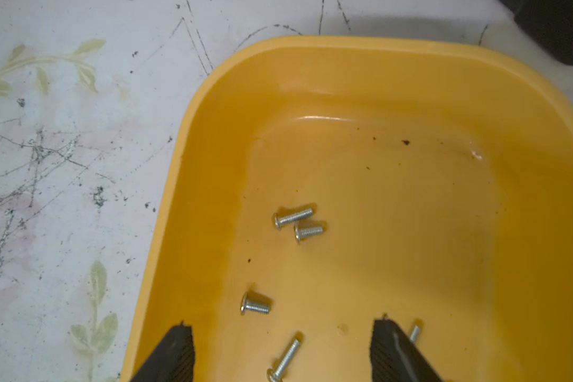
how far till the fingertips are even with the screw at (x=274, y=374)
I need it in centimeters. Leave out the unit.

5.3

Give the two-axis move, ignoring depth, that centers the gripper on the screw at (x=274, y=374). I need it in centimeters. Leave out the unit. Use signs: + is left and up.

[0.3, -9.7]

